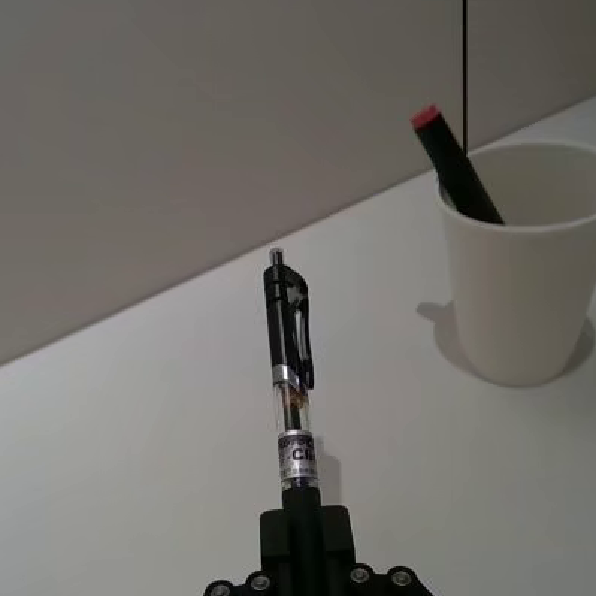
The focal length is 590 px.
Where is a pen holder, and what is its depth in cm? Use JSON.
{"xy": [528, 262], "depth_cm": 27.1}
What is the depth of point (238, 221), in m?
0.48
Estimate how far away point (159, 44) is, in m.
0.38
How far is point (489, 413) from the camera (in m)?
0.30
